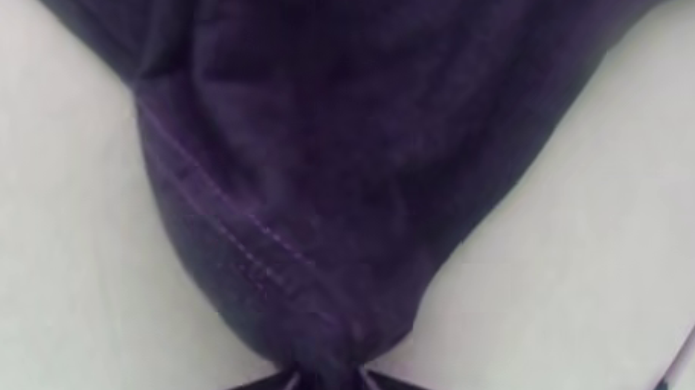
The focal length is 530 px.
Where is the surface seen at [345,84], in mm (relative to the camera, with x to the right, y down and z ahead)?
(-1, -42, 197)

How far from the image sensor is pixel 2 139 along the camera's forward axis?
14.2 centimetres

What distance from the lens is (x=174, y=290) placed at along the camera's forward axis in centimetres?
16.4

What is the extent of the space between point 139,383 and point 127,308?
1.03 inches

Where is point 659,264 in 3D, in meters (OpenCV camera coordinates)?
(0.176, 0.035, 0.257)

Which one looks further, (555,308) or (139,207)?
(555,308)

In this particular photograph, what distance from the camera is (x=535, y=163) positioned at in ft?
0.722

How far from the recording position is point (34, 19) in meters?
0.146

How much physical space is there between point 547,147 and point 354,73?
0.093m

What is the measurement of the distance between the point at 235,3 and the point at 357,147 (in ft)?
0.225

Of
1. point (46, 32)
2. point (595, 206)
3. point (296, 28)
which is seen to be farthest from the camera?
point (595, 206)

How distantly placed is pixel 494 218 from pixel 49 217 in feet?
0.549

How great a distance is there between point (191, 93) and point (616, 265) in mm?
214

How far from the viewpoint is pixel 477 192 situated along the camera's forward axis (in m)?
0.206

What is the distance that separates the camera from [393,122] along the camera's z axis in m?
0.200

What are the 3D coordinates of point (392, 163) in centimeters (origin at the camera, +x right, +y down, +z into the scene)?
(1.7, -1.2, 19.5)

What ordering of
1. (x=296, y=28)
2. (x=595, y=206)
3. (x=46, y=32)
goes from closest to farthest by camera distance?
(x=46, y=32), (x=296, y=28), (x=595, y=206)

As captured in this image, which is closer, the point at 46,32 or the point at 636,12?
the point at 46,32

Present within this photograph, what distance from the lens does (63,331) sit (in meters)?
0.149

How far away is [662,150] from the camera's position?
0.259m

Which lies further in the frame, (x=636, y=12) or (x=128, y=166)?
(x=636, y=12)

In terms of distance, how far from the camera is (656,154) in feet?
0.840

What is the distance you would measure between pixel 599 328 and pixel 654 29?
0.175 meters
